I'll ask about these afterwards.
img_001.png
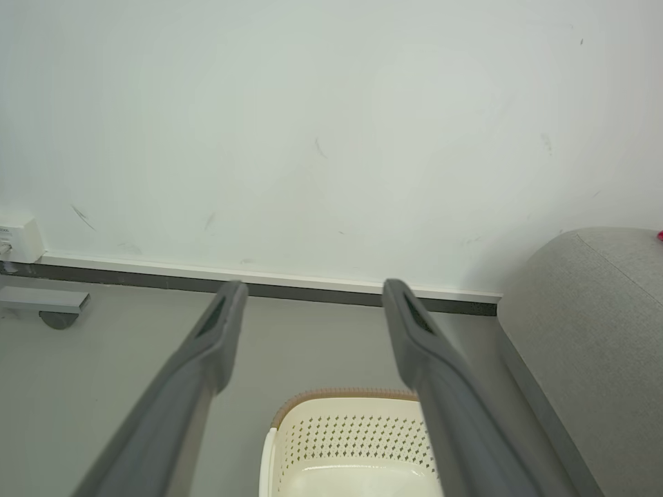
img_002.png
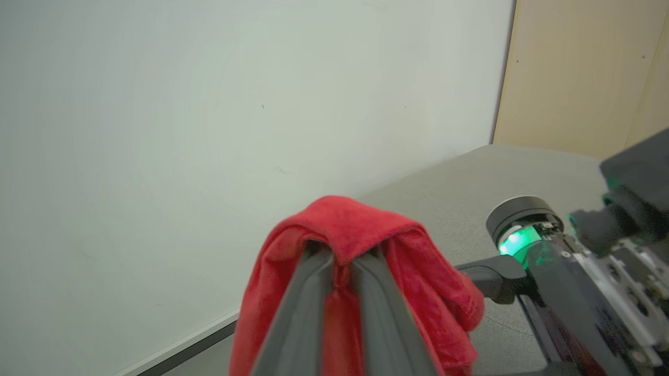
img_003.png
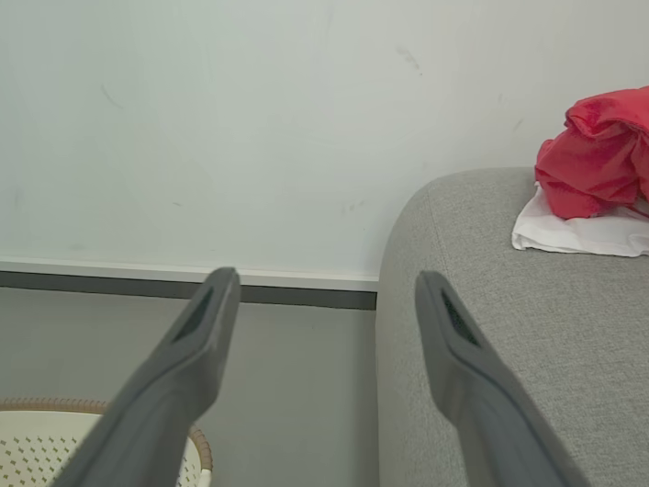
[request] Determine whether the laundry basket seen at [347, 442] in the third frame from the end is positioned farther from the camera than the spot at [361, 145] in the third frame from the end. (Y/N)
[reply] N
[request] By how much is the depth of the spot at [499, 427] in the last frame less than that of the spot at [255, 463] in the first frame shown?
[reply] 16.8 in
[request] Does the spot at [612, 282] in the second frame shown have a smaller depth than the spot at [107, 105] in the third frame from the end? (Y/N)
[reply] Y
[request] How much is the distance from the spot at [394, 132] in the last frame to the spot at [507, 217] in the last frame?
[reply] 11.4 in
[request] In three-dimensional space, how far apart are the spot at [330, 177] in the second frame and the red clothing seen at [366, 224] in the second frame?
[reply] 28.3 in
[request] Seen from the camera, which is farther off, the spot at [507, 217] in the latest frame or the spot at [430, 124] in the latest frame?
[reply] the spot at [430, 124] in the latest frame
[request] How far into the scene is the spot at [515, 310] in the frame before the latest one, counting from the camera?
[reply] 14.3 in
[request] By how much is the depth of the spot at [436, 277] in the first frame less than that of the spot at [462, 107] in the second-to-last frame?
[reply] 15.2 in
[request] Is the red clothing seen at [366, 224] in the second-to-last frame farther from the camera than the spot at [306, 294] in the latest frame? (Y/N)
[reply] N
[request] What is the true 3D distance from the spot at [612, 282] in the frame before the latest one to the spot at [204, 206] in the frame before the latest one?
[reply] 25.3 in
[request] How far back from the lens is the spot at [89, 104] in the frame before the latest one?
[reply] 16.3 in
